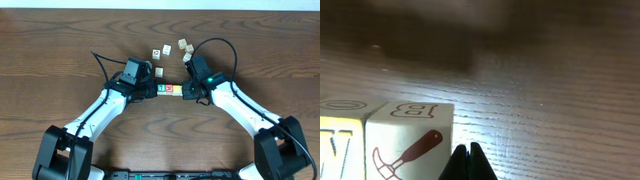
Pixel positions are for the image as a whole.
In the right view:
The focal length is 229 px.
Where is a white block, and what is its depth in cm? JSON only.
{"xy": [408, 154], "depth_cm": 8.2}
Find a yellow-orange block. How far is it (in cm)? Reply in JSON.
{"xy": [323, 154], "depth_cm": 8.3}
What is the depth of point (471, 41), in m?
0.145
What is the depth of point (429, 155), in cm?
8.2
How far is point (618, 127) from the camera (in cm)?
14.0
